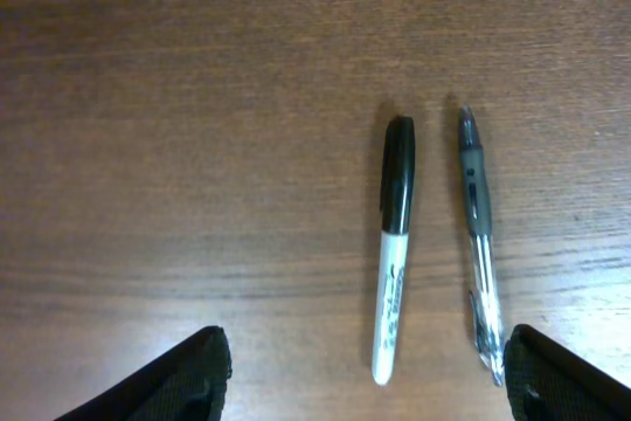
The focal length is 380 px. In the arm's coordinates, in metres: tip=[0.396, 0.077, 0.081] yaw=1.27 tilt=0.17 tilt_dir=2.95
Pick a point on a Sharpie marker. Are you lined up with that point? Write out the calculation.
Sharpie marker: pixel (397, 181)
Spot straight below the gripper: (375, 229)
Offset right in the picture ≈ 0.009 m
Offset up in the picture ≈ 0.025 m
Picture right, in the arm's axes = (cos(yaw), sin(yaw)) = (cos(1.27), sin(1.27)) = (0.296, 0.955)
Picture up, in the arm's axes = (-sin(yaw), cos(yaw)) = (-0.955, 0.296)
Move = offset right · picture right + offset up · picture up = 0.009 · (0.296, 0.955) + 0.025 · (-0.955, 0.296) = (-0.021, 0.016) m
New position = tip + move = (0.396, 0.077) + (-0.021, 0.016) = (0.375, 0.093) m
Distance to move = √((-0.021)² + 0.016²) = 0.026 m
Lined up (within 0.02 m)? 0.026 ≥ 0.02, so no
